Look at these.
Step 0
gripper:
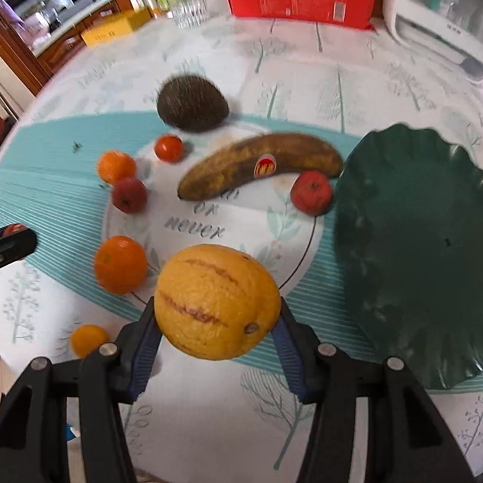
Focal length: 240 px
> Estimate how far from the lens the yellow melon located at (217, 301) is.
3.2 inches
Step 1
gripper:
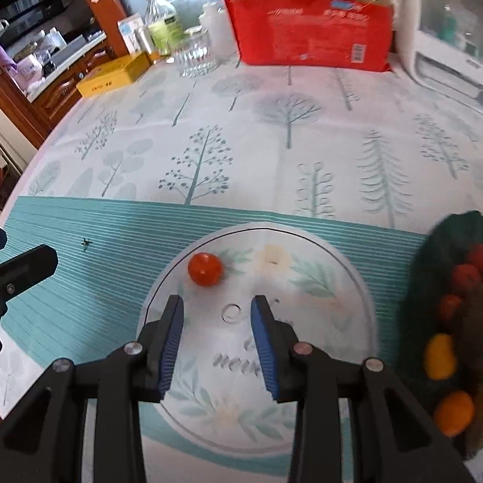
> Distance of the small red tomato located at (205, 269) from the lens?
7.5 inches
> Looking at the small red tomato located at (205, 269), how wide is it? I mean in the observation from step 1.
1.2 inches
